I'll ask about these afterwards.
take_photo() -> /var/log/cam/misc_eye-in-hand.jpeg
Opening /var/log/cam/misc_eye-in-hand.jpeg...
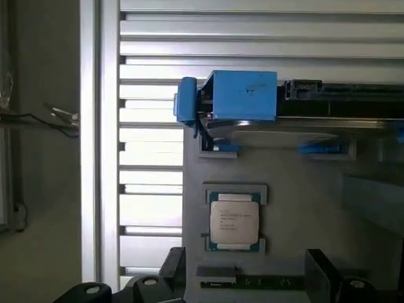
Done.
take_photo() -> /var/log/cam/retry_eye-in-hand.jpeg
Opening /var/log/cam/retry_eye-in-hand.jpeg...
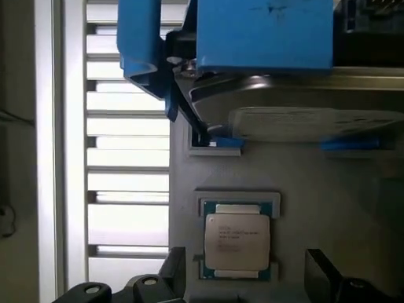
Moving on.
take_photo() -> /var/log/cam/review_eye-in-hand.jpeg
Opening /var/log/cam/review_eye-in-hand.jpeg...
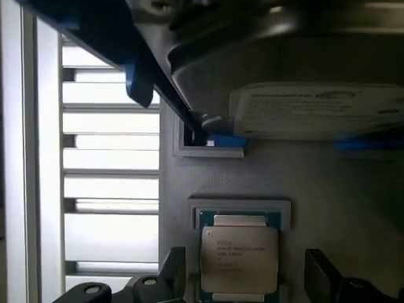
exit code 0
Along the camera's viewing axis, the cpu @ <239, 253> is 16.4 cm out.
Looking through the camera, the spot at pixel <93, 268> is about 19.5 cm away.
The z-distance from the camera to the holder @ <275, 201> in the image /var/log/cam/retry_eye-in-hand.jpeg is 19.8 cm.
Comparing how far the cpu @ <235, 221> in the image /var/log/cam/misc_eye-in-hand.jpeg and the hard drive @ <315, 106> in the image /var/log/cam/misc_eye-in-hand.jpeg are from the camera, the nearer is the hard drive.
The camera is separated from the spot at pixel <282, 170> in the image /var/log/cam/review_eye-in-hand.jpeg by 17.5 cm.
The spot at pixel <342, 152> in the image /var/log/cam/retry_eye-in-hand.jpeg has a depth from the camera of 19.1 cm.
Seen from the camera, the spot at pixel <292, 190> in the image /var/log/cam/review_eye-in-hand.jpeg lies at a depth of 17.5 cm.
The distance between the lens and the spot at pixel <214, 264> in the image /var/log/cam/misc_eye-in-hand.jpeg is 27.5 cm.
